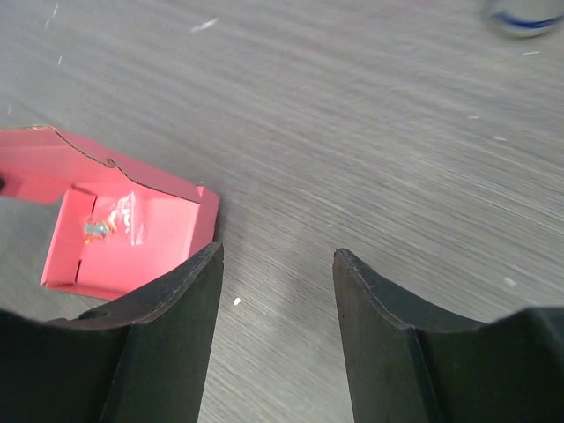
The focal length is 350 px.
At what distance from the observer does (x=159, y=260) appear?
0.257 meters

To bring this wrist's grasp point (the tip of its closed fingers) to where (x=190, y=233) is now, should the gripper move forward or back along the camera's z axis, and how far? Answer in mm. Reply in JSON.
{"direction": "forward", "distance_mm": 78}

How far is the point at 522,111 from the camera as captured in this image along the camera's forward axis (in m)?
0.218

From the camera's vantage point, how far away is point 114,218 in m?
0.272

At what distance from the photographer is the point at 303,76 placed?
10.45 inches

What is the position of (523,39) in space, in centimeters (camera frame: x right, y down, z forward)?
(16.0, -11.5, 22.8)

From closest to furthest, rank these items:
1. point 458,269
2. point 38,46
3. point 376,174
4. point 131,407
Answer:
point 131,407, point 458,269, point 376,174, point 38,46

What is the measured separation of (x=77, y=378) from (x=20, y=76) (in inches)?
16.54

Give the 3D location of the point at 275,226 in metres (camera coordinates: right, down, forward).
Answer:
(-0.006, 0.011, 0.245)

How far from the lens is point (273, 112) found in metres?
0.265

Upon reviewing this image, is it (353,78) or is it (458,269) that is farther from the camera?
(353,78)

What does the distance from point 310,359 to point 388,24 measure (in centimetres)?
24.5

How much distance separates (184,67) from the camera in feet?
0.978

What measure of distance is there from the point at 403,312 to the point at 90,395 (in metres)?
0.062

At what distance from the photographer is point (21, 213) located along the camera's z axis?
31.3cm

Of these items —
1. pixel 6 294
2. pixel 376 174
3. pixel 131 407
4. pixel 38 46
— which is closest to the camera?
pixel 131 407

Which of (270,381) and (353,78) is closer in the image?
(270,381)

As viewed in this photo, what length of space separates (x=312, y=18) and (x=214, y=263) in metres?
0.232

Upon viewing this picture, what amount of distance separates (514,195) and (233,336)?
0.660ft

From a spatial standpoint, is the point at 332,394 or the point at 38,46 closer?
the point at 332,394

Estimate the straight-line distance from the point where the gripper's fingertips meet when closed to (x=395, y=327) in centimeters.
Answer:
8.7

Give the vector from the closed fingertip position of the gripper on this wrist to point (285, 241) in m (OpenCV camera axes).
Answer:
(0.005, 0.003, 0.092)

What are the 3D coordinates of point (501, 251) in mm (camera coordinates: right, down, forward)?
(130, 24, 204)

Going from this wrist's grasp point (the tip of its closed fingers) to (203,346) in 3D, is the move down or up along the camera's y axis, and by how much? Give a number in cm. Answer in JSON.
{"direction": "down", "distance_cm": 2.7}

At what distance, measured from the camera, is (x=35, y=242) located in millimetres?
301

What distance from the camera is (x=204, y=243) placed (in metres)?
0.238

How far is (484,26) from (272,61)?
6.02 inches
